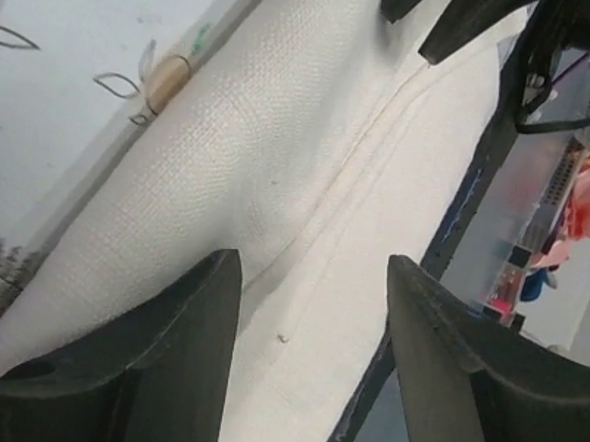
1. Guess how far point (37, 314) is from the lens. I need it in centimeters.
Depth: 10.2 cm.
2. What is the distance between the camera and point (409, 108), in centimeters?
It's about 21.6 cm away.
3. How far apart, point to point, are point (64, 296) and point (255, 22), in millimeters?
68 mm or so.
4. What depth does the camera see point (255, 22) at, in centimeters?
The depth is 12.5 cm.
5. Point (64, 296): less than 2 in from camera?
no
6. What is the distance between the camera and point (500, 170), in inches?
Depth: 18.5 in.
